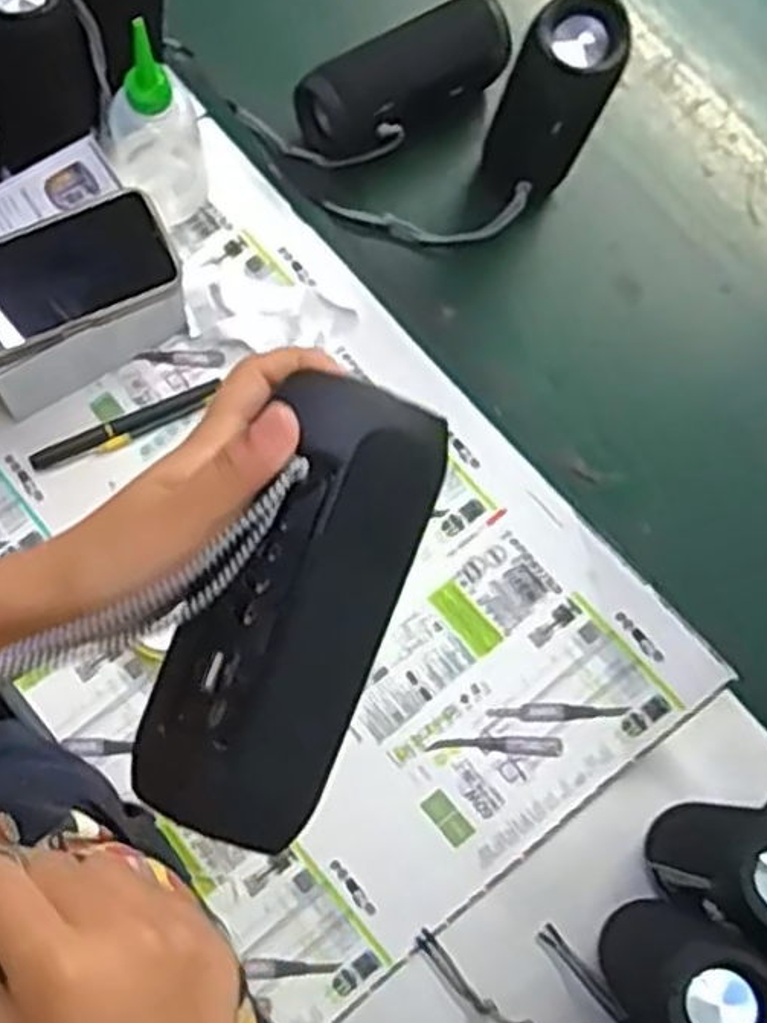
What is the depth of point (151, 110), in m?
0.632
